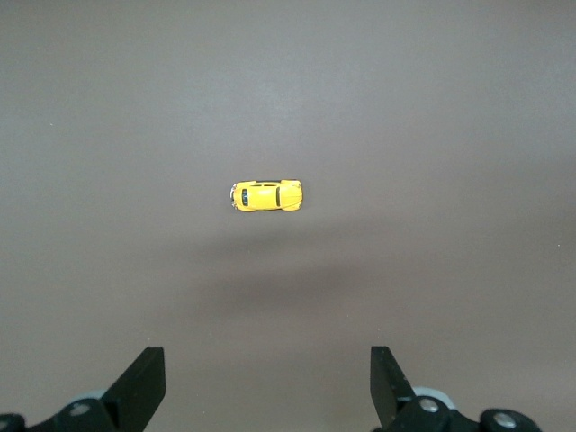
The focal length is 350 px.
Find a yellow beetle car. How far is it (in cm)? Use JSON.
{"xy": [256, 195], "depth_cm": 52.2}
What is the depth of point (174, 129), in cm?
53.3
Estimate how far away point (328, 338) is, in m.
0.603
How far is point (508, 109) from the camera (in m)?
0.548
